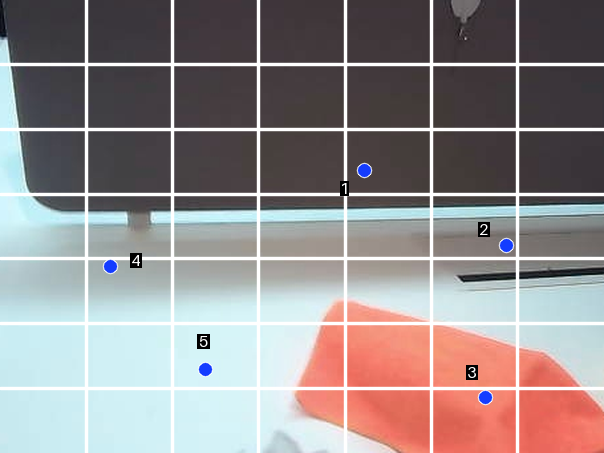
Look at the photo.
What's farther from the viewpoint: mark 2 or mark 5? Mark 2
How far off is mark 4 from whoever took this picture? 22.5 in
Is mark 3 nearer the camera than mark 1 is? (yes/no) Yes
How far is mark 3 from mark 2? 14.2 in
